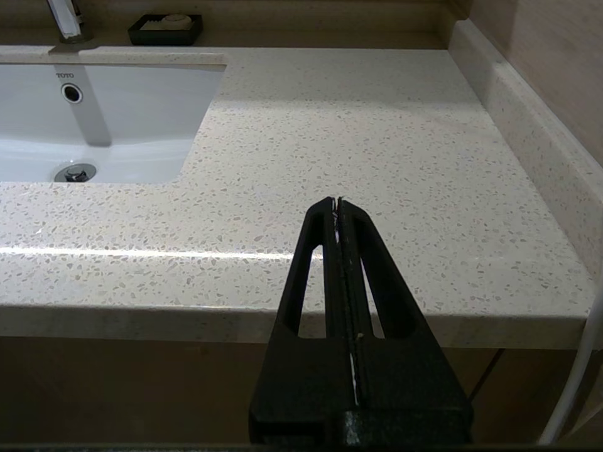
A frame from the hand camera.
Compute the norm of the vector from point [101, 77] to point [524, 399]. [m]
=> roughly 0.635 metres
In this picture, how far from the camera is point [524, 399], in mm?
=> roughly 319 millimetres
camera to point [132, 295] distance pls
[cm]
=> roughly 25.1 centimetres
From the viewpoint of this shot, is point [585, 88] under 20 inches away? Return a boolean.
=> true
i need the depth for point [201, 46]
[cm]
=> roughly 57.0 centimetres
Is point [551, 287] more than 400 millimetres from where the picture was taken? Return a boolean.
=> false
